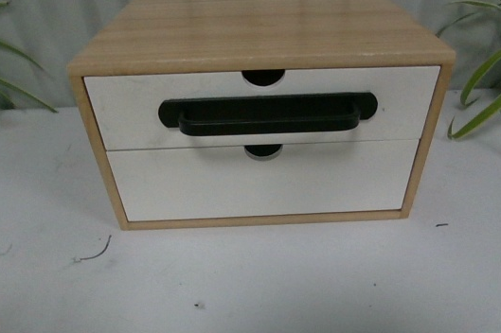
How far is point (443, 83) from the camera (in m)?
0.34
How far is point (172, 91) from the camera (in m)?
0.34
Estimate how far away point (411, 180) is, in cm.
41.7
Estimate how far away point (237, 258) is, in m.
0.41
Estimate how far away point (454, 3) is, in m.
0.58
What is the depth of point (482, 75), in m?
0.59
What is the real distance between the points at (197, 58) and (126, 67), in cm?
6.2
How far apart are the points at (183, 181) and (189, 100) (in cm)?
8.9
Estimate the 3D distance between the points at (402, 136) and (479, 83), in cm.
32.6
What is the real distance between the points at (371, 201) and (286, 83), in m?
0.16
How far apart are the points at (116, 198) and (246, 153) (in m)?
0.15
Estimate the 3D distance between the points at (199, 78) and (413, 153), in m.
0.23
